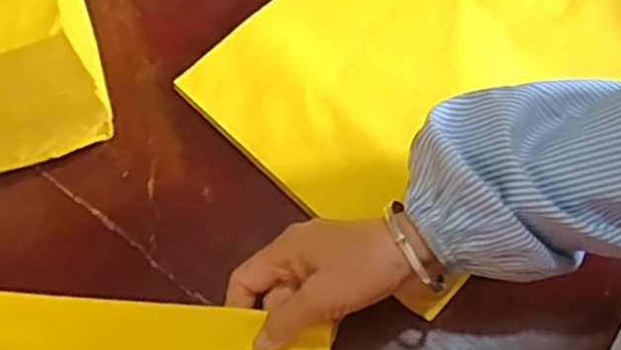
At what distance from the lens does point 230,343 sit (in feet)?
1.49

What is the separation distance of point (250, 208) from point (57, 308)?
0.453 feet

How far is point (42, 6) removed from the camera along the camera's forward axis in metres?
0.45

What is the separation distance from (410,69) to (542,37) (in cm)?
11.7

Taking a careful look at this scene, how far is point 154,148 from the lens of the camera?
1.808 ft

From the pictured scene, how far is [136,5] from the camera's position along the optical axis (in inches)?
23.90

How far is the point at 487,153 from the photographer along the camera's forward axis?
1.226 feet

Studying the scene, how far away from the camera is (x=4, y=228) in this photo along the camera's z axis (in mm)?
543

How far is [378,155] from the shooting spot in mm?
505

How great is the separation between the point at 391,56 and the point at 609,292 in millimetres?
251

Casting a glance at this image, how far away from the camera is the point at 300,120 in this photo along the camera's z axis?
52.1cm

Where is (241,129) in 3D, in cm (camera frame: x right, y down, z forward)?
(-4.9, -3.7, 52.4)

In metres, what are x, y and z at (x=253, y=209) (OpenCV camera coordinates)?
(-0.038, 0.023, 0.518)

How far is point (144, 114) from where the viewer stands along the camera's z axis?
0.56 meters

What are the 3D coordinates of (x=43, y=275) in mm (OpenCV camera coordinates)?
(-182, 66, 525)
